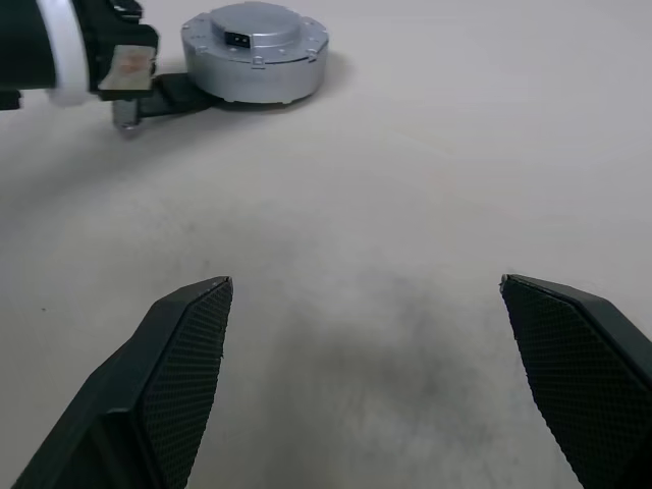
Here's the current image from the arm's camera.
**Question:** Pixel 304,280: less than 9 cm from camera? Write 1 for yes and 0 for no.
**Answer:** 0

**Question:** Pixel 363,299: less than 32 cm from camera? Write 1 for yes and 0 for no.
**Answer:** 1

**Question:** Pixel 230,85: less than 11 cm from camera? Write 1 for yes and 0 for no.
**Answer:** 0

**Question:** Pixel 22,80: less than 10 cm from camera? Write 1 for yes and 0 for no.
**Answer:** 0

